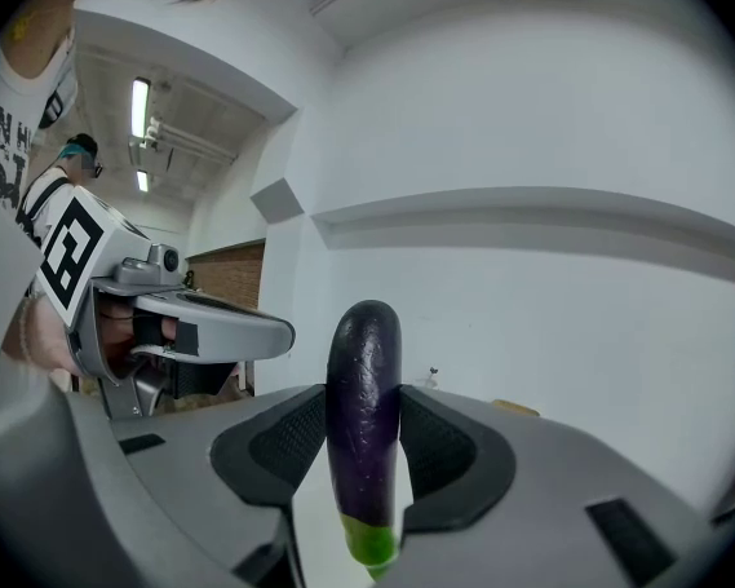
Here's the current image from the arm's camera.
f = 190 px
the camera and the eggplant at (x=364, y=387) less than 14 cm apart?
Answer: yes
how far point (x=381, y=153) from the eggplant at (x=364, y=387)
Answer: 95.6 cm
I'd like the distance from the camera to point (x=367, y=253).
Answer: 96.4 cm
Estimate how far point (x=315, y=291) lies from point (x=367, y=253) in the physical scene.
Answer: 36.8 cm
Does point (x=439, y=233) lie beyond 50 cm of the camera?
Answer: yes
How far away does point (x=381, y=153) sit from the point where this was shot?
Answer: 76.2 cm
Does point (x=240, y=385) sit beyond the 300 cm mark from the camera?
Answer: no
